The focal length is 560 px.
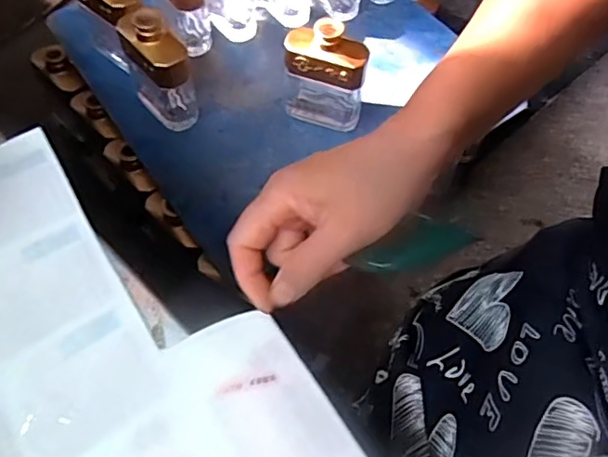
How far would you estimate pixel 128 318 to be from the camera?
1.111 ft

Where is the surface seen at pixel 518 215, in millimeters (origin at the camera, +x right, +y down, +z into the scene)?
(423, -27, 1087)

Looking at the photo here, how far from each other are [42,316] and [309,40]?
506 mm

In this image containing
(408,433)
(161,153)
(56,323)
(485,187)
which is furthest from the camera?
(485,187)

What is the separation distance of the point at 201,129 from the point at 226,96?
0.07m

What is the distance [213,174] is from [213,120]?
0.304 feet

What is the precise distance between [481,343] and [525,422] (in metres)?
0.07

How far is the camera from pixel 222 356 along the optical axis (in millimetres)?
330

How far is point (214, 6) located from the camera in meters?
0.92

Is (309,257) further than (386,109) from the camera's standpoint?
No

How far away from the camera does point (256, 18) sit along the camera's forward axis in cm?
92.1

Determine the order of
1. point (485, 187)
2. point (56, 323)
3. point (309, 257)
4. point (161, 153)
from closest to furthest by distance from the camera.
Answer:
point (309, 257) < point (56, 323) < point (161, 153) < point (485, 187)

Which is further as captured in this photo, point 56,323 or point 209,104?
point 209,104

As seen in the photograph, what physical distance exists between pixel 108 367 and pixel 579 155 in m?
1.13

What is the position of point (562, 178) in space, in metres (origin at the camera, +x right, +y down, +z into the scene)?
(0.542, -0.105, 1.148)

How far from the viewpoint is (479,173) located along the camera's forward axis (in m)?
1.12

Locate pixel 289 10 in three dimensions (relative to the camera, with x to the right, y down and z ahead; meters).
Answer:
(-0.026, -0.371, 0.926)

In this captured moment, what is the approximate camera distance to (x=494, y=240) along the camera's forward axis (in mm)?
1072

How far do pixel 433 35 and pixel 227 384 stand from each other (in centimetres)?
78.9

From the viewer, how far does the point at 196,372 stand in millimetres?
325

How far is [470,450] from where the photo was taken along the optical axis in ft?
1.11

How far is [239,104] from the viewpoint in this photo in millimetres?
843

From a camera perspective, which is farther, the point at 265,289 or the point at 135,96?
the point at 135,96
